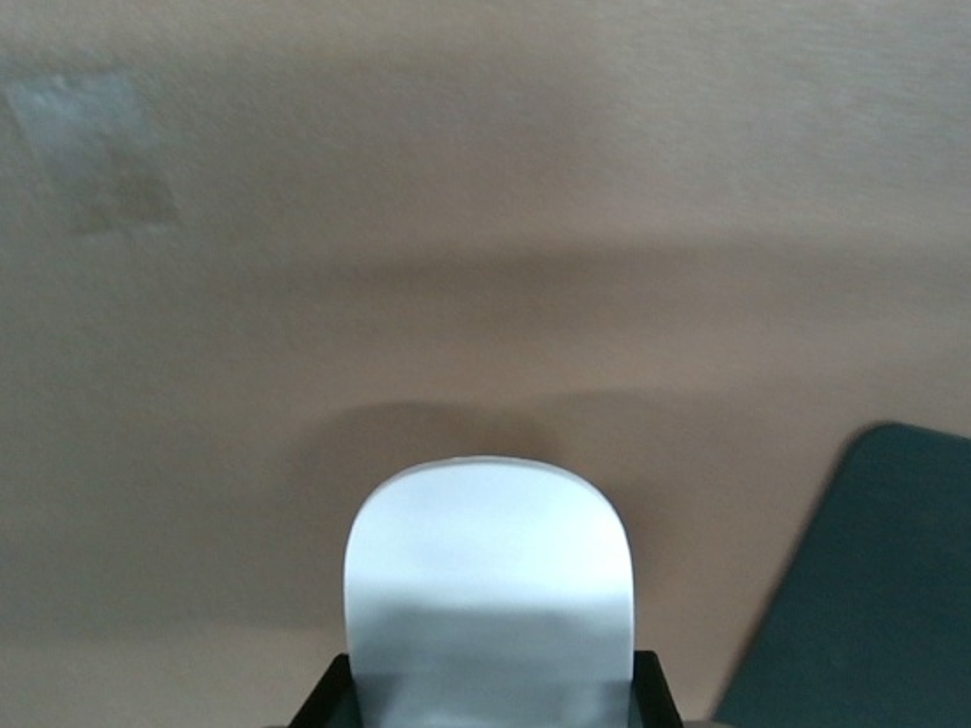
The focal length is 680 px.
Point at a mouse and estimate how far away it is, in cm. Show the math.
Position in the image: (489, 563)
Endpoints: (349, 643), (632, 643)
Span in the image = 632 - 349 = 283 px
Physical span ≈ 5.8 cm
Distance = focal length × physical span / span in the image = 680 × 5.8 / 283 = 13.9 cm
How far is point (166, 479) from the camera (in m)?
0.171
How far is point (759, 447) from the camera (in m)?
0.177
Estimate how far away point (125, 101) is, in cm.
13.4
